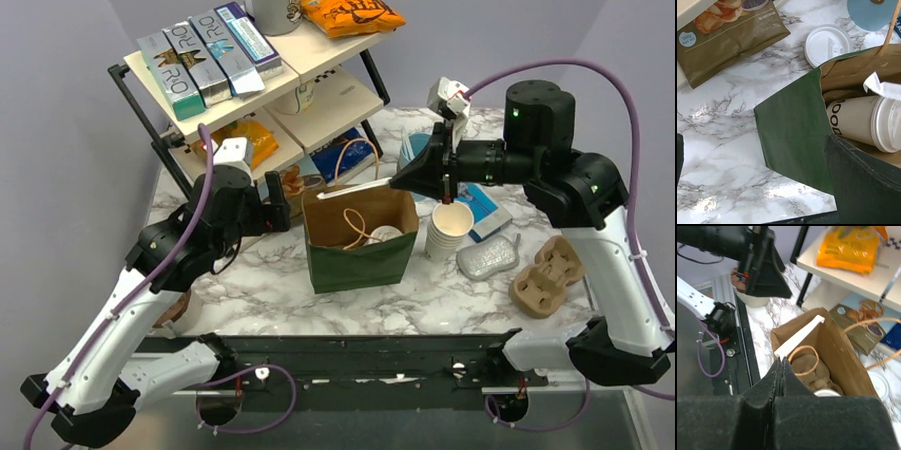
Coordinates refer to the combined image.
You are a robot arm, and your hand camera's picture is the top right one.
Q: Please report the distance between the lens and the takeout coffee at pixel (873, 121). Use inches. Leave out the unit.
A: 13.8
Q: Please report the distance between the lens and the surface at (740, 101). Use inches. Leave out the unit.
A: 17.5
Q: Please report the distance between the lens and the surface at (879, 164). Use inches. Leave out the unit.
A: 4.0
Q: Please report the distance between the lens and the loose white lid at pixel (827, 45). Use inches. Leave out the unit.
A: 19.4
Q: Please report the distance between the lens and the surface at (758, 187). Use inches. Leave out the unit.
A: 17.3
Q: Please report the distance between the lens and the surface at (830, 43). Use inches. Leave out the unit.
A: 19.4
